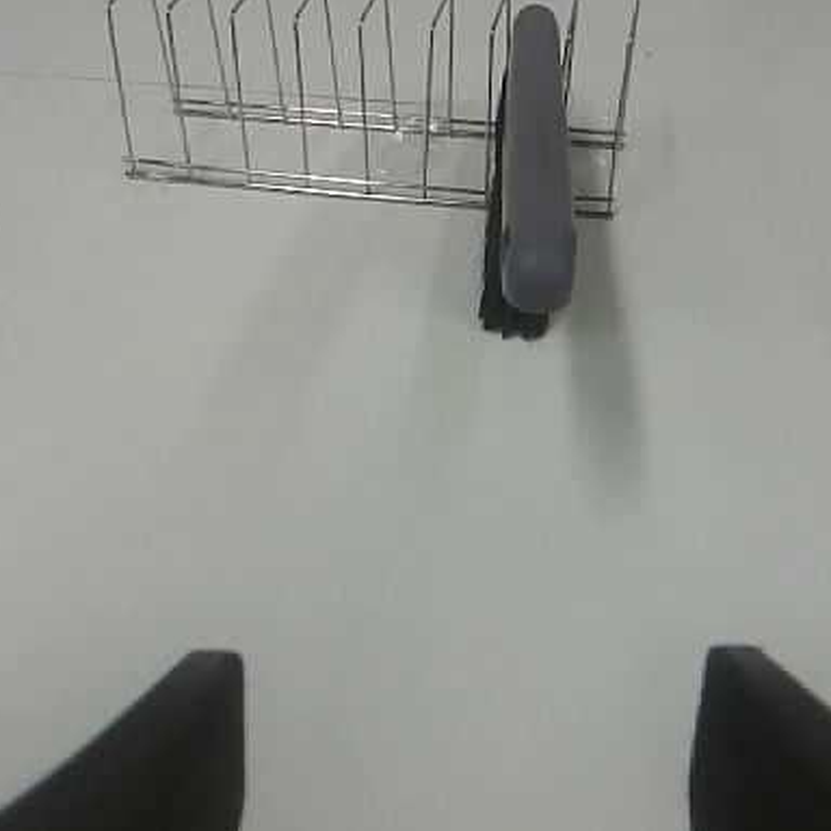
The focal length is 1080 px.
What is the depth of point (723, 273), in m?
0.599
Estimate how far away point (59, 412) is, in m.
0.511
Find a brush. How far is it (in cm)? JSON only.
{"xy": [531, 156], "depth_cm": 43.7}
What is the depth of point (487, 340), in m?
0.554
